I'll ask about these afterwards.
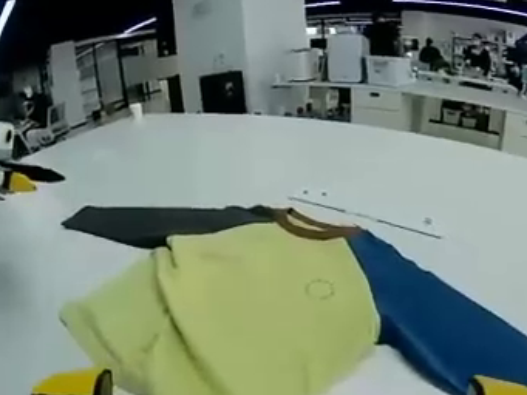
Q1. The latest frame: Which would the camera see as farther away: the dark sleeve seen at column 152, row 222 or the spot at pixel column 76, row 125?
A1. the spot at pixel column 76, row 125

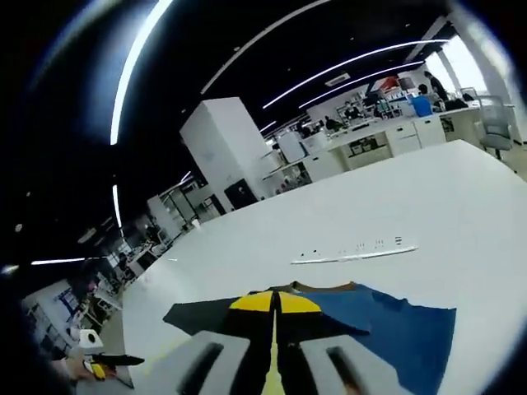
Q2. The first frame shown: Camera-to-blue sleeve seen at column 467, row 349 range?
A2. around 9.8 inches

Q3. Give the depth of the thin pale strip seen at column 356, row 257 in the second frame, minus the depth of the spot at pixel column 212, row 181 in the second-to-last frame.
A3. -15.7 inches

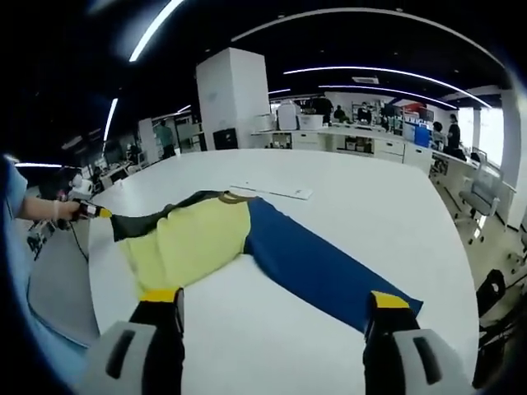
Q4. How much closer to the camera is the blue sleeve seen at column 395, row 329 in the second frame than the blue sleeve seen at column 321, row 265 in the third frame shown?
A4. 4.8 inches

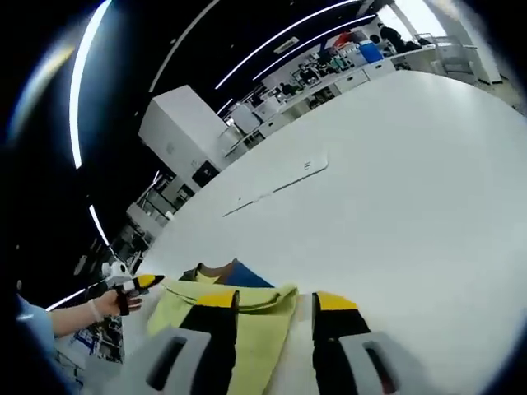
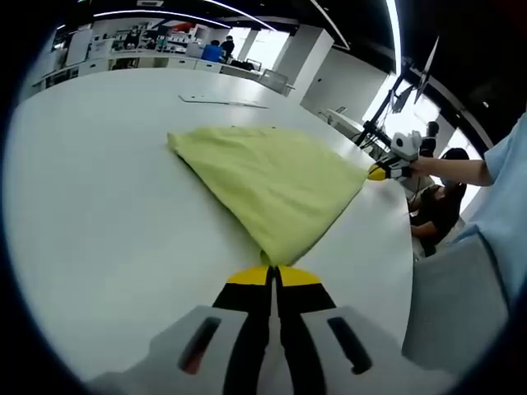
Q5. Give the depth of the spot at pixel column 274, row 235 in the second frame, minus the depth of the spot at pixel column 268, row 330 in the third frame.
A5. 16.7 inches

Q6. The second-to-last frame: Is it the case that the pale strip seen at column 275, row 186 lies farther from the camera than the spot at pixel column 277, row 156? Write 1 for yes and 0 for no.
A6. 0

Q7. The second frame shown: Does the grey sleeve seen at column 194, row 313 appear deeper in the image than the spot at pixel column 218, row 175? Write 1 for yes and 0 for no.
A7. 0

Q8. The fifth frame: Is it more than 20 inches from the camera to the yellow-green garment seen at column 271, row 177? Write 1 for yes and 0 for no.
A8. 0

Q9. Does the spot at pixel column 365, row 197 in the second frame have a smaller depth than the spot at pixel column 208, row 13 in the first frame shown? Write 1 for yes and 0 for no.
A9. 1

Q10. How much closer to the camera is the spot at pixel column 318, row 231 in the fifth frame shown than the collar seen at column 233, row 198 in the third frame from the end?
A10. 12.8 inches

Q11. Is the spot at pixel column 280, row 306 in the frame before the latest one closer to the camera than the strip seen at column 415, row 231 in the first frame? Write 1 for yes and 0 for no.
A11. 1

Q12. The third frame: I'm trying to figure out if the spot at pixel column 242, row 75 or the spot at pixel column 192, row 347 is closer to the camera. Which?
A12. the spot at pixel column 192, row 347

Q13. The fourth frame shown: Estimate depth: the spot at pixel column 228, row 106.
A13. around 197.6 inches

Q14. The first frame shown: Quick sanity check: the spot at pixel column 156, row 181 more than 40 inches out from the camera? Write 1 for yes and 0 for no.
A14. 0

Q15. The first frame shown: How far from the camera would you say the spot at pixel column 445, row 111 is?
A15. around 156.0 inches

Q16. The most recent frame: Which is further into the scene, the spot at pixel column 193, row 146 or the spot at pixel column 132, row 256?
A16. the spot at pixel column 193, row 146

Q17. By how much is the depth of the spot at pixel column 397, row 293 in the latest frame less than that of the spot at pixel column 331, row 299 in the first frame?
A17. 7.2 inches

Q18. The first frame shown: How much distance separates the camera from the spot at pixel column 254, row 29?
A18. around 101.2 inches

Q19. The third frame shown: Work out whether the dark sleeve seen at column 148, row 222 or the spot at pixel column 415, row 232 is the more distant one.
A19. the dark sleeve seen at column 148, row 222

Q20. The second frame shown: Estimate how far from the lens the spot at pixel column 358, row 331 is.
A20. around 6.5 inches

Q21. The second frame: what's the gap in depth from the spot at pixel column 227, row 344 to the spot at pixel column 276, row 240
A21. around 20.2 inches

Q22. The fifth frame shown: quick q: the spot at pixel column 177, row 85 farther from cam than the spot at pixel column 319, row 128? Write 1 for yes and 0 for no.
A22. 0

